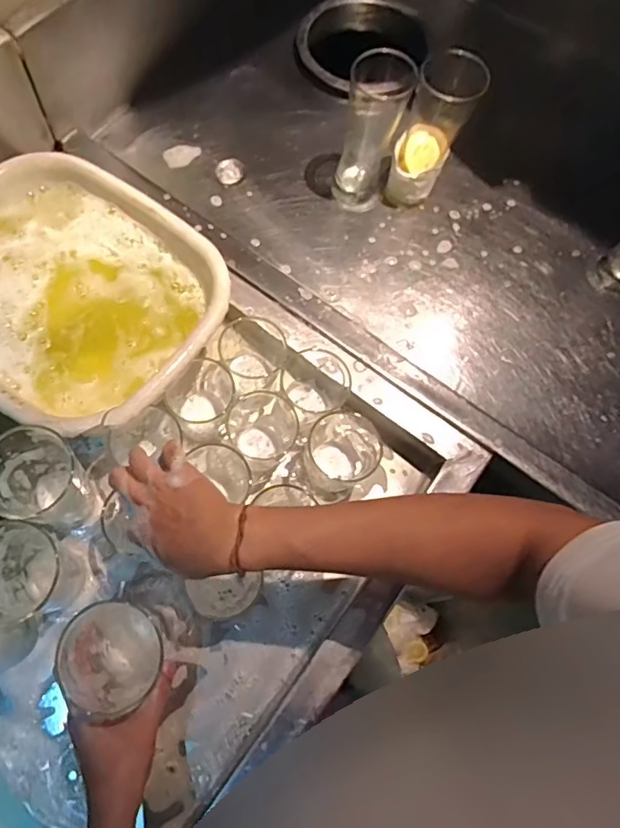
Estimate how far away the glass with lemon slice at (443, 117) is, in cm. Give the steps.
Edges: (470, 51), (387, 202)
Physical size ~ 21.7 cm
Size in pixels = sqrt((470 - 387)**2 + (202 - 51)**2) = 172 px
Focal length ~ 510 px
Depth = focal length * physical size / size in pixels = 510 * 21.7 / 172 = 64.3 cm
